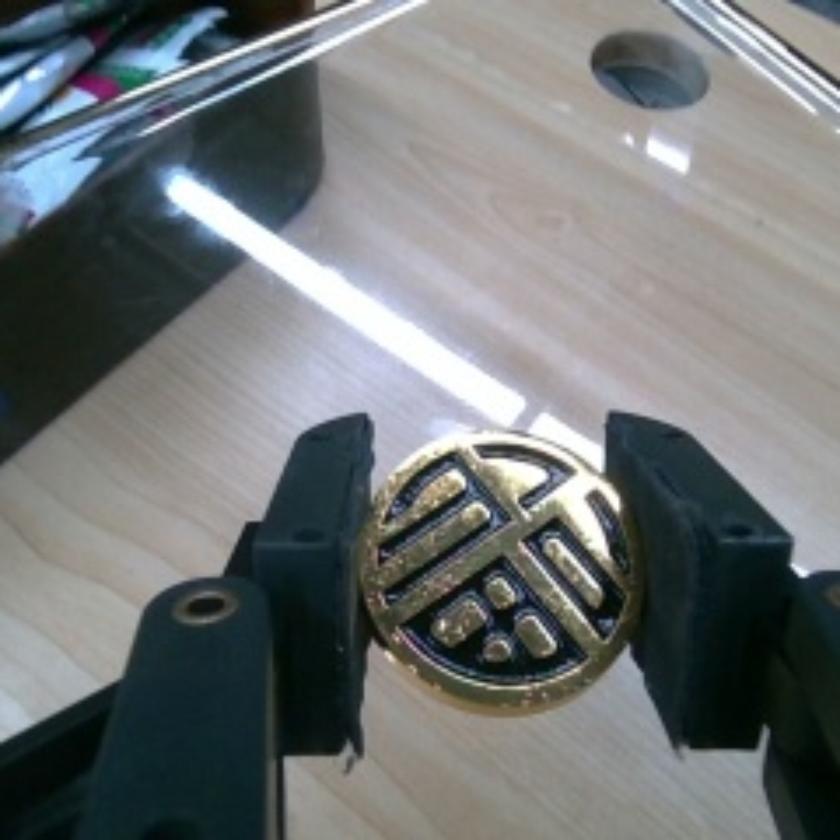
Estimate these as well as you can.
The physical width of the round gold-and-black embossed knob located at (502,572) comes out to 3.2 cm.
